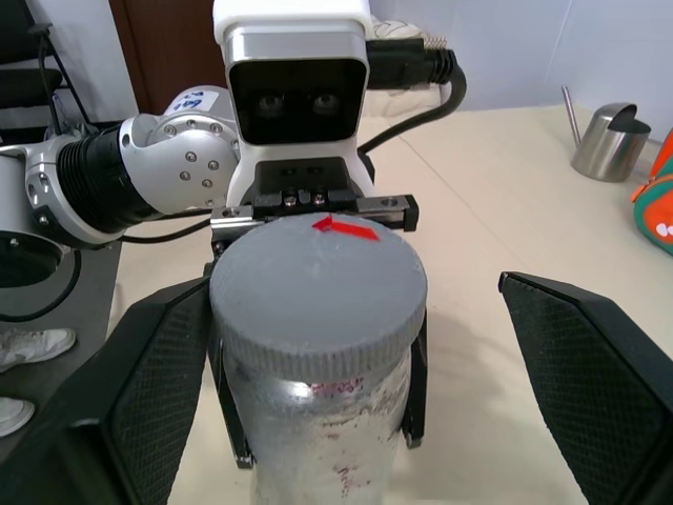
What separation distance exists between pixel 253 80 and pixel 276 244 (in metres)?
0.051

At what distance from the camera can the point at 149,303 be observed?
0.248 ft

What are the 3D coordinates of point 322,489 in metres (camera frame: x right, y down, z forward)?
(-0.001, 0.063, 0.107)

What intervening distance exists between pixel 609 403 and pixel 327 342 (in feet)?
0.153

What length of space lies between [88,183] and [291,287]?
0.194 meters

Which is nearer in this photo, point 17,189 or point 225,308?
point 225,308

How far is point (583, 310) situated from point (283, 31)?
101 millimetres

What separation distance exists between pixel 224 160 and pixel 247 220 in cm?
8.8

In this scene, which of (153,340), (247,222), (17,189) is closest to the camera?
(153,340)

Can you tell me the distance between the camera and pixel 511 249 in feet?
1.465

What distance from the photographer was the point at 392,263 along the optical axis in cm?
9.6

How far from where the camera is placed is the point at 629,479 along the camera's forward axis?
0.061 m

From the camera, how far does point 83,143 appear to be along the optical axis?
23.3cm

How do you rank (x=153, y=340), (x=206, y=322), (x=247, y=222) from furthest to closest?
(x=247, y=222) > (x=206, y=322) > (x=153, y=340)

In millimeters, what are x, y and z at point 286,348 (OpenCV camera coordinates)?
(-7, 18, 76)

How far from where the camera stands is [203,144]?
218mm

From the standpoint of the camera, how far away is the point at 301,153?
0.525ft

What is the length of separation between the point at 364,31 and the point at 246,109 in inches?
1.71

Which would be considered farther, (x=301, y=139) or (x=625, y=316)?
(x=301, y=139)

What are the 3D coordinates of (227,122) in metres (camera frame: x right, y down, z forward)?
(-0.053, -0.067, 0.221)

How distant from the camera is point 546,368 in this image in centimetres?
8.3

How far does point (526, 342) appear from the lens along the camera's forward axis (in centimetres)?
9.1

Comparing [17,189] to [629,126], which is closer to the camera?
[17,189]
